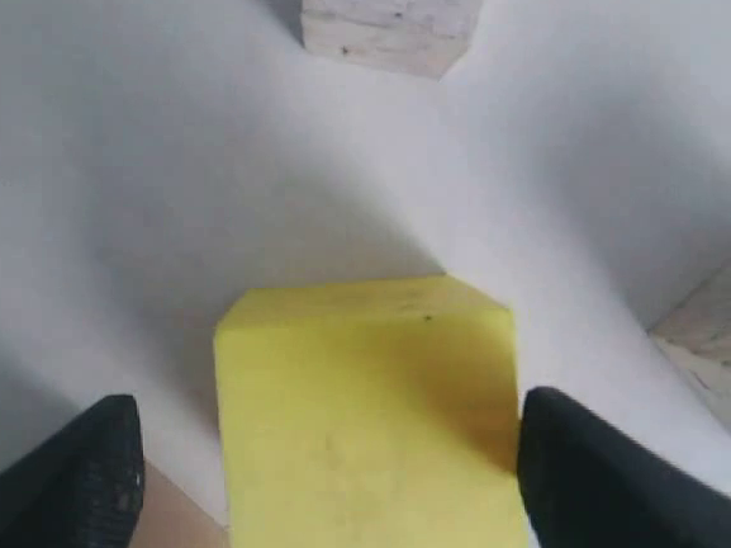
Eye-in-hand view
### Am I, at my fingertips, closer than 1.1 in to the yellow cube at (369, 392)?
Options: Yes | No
Yes

